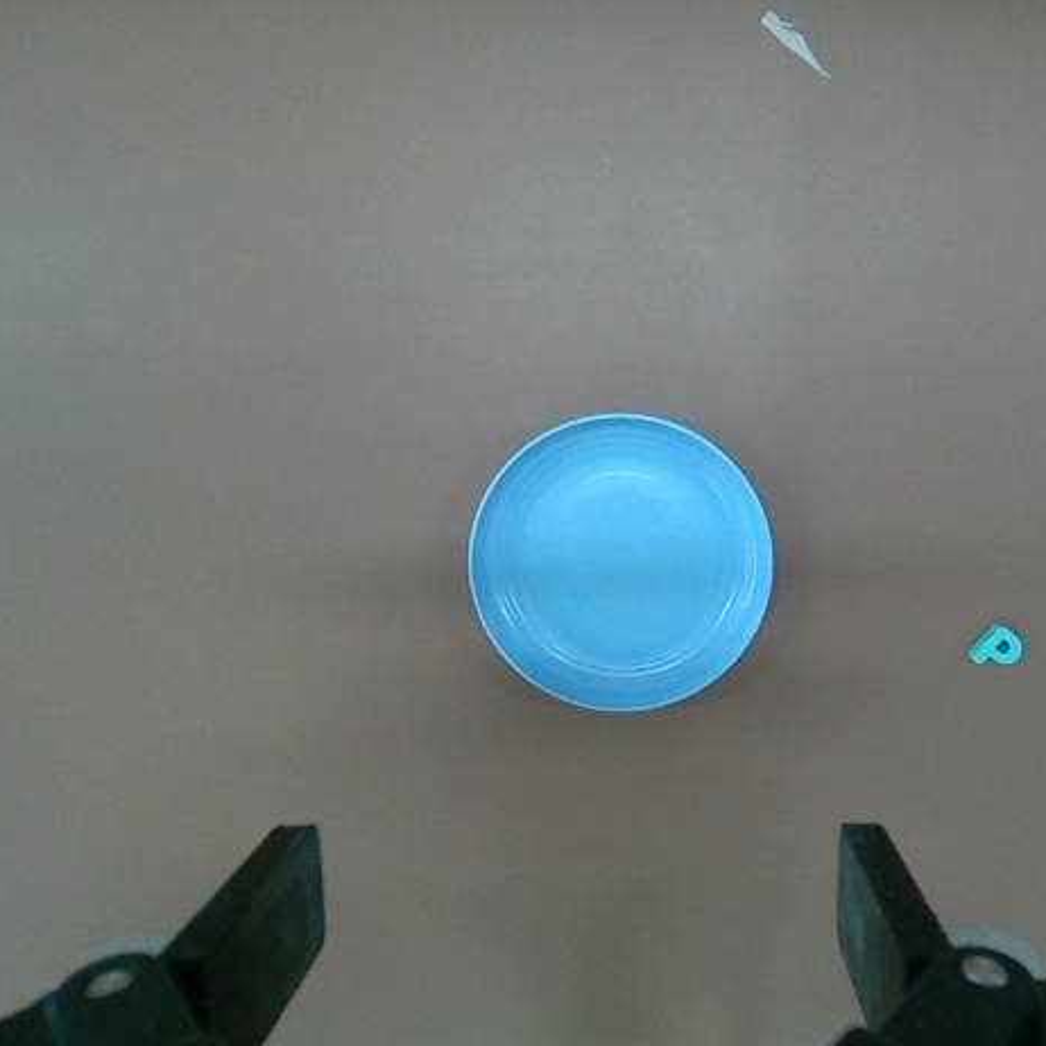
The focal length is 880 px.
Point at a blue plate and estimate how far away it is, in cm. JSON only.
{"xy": [619, 535], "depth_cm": 58.6}
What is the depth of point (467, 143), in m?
0.553
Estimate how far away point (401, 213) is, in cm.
56.0
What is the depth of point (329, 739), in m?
0.615
